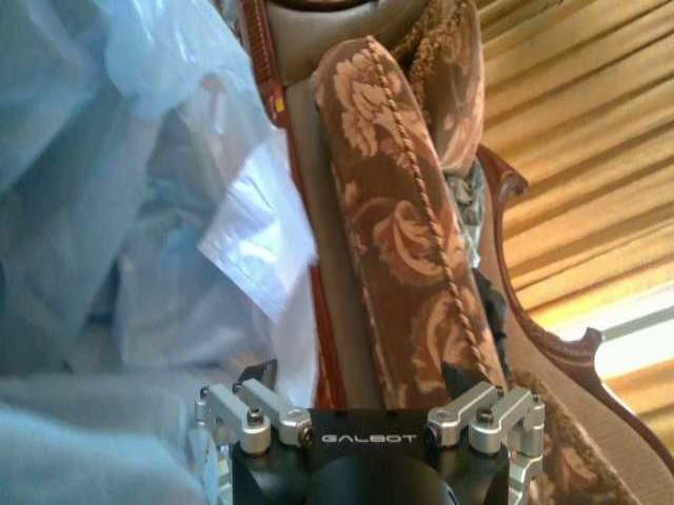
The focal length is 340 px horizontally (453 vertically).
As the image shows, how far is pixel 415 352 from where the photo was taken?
0.618m

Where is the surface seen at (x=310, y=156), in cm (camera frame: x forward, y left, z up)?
(81.4, 7.2, 18.5)

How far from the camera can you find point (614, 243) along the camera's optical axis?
1.898m

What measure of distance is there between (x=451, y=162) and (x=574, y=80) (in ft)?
5.030

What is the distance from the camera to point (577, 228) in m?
1.967

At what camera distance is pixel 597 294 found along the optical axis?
1886 mm

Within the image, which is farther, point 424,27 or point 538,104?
point 538,104

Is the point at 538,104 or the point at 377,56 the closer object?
the point at 377,56

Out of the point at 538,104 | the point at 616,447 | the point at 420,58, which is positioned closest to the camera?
the point at 420,58

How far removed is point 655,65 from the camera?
1.977 meters

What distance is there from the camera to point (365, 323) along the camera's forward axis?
66.8 centimetres

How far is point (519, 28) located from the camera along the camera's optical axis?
7.256 feet

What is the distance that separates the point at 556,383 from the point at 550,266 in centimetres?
78.9

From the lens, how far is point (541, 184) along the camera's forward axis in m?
2.067

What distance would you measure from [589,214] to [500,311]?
1.318 metres

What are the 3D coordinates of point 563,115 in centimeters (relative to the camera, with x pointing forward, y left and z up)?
(207.9, -136.3, 66.4)

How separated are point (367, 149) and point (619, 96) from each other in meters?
2.125
